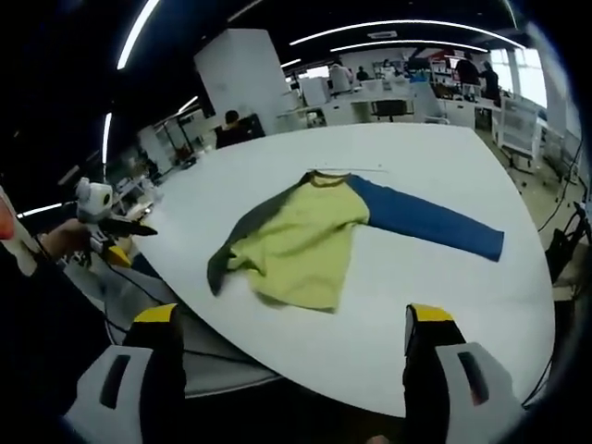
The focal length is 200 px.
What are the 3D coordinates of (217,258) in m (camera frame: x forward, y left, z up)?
(0.424, 0.172, -0.084)

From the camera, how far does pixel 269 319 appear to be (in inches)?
11.59

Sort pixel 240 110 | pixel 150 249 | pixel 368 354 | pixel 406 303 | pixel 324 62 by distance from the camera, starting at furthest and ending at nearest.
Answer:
pixel 324 62 → pixel 240 110 → pixel 150 249 → pixel 406 303 → pixel 368 354

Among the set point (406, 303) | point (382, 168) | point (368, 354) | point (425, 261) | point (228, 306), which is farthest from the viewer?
point (382, 168)

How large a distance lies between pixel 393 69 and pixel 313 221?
6.261 meters

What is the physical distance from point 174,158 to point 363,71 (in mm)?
6399

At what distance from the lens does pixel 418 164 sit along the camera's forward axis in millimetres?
507

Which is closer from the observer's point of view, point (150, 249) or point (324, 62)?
point (150, 249)

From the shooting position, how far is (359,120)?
89.34 inches

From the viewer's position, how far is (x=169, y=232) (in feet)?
2.221

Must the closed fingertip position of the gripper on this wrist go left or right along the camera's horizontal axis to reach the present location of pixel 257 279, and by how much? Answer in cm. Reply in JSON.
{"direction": "left", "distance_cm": 7.8}

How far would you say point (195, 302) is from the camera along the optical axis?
0.364m

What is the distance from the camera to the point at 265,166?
34.05 inches

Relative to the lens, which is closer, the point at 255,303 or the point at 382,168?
the point at 255,303

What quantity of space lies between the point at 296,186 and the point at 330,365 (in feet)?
1.583

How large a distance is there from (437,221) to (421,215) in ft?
0.126

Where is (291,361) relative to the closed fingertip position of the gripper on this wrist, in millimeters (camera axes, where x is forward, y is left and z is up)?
(100, 13, -142)

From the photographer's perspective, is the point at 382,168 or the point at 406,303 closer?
the point at 406,303

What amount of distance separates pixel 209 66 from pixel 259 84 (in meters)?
1.082

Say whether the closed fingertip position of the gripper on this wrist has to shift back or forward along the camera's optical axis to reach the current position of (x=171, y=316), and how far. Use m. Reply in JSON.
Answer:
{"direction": "back", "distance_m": 0.052}

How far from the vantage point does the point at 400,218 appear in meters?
0.365

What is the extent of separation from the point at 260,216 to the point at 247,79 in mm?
3026

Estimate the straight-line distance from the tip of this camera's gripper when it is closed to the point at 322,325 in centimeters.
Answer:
16.9

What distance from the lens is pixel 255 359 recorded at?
0.242 meters

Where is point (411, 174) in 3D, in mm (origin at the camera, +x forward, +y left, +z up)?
(479, -340, 138)

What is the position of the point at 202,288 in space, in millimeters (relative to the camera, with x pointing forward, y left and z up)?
(394, 205, -150)

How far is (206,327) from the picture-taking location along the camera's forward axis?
1.038 feet
